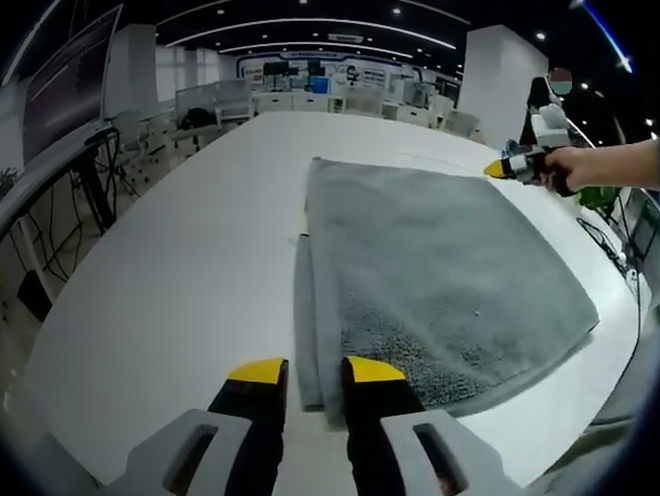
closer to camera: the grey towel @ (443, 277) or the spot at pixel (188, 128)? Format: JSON {"answer": "grey towel @ (443, 277)"}
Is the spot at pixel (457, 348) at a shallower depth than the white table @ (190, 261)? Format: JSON {"answer": true}
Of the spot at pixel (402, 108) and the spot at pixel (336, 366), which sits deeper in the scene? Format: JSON {"answer": "spot at pixel (402, 108)"}
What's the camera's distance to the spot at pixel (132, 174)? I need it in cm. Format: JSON {"answer_cm": 215.7}
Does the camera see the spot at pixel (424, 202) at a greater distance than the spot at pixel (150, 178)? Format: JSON {"answer": false}
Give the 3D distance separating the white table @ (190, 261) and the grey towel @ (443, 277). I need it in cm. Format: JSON {"answer_cm": 22.0}
